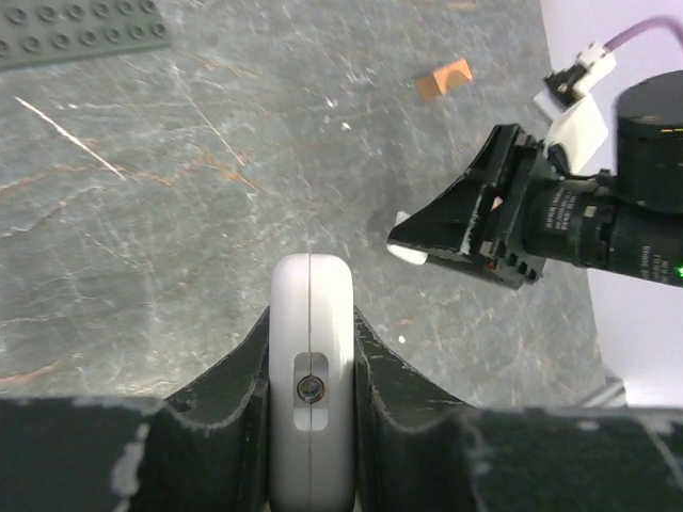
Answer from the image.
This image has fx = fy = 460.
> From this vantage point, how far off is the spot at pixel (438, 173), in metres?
0.51 m.
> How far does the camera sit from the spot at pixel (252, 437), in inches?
3 in.
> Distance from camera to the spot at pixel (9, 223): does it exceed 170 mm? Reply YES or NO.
YES.
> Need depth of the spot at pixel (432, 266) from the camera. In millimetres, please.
479 mm.
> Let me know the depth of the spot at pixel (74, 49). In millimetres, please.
264 mm.
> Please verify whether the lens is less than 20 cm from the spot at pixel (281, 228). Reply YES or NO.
NO.
